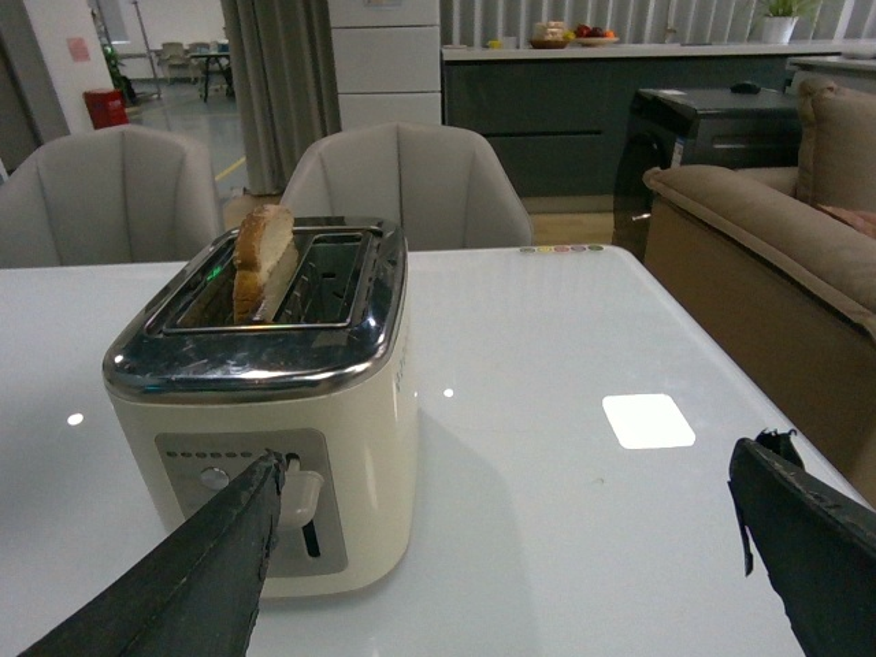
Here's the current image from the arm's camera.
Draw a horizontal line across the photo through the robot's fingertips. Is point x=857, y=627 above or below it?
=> below
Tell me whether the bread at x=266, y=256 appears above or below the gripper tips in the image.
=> above
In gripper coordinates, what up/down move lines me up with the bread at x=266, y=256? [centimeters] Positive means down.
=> 5.8
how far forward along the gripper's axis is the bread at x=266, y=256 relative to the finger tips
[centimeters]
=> 24.4
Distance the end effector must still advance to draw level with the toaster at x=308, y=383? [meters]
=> 0.133
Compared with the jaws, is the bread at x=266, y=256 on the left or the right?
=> left
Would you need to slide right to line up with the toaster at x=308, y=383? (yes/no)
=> no
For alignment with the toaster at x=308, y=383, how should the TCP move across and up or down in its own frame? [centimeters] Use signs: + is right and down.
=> -7.0, 7.8
